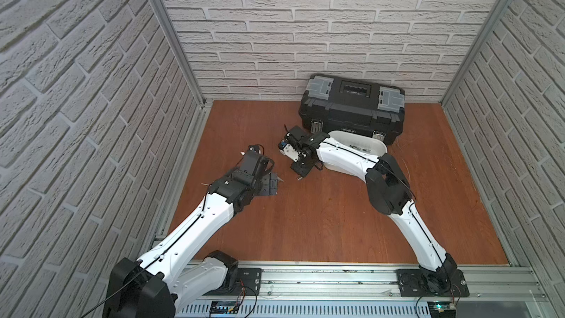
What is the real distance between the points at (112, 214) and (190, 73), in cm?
62.5
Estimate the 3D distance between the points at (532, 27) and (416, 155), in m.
0.552
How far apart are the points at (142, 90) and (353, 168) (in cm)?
71.4
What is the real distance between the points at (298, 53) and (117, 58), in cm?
61.6
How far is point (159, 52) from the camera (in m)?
0.924
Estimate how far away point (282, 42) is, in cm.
101.9
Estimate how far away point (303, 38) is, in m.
1.011
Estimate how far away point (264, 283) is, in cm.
76.3
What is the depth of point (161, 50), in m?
0.943
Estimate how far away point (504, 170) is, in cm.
88.5
